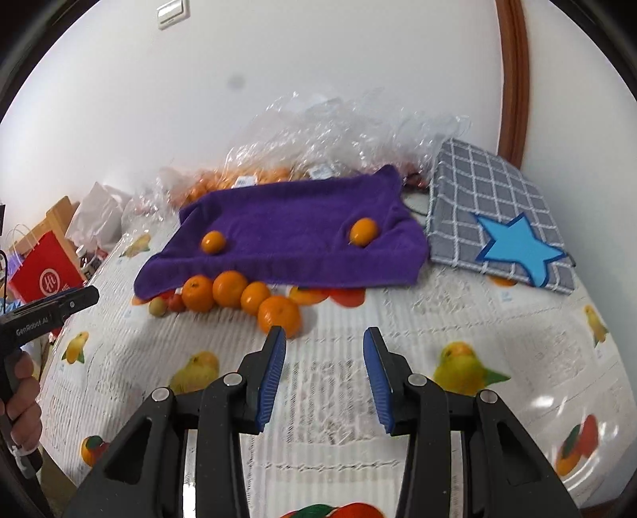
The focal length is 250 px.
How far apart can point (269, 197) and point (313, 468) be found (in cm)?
40.7

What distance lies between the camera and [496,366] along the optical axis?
17.5cm

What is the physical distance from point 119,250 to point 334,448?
20.77 inches

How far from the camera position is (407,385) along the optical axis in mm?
73

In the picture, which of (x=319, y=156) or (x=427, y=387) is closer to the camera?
(x=427, y=387)

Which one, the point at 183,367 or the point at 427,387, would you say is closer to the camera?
the point at 427,387

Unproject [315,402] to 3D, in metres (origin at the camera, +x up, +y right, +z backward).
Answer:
(-0.107, -0.006, -0.179)

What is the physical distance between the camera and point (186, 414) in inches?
2.43

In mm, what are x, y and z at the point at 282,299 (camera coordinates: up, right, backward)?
(-27, -38, -225)

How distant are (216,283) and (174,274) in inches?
3.48

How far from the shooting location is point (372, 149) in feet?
1.367

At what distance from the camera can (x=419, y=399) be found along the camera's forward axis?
68mm

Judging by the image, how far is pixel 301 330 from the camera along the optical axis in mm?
234

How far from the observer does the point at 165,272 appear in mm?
278

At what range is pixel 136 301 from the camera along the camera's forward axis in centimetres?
27.7

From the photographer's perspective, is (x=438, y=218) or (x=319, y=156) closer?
(x=438, y=218)

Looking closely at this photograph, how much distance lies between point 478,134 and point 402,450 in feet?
2.209
